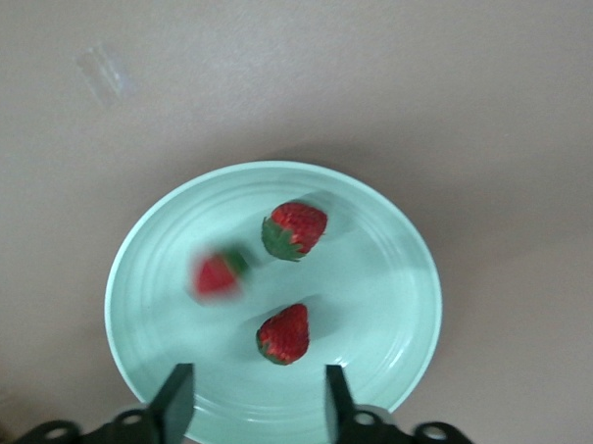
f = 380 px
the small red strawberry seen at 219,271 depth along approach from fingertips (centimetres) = 6
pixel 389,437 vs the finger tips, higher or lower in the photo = lower
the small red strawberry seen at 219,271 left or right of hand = left
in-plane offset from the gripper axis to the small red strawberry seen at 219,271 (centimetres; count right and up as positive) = -3, 4
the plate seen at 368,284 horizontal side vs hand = right
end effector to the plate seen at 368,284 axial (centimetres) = 8
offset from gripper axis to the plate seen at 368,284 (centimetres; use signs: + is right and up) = 6, 3
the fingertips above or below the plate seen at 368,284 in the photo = below
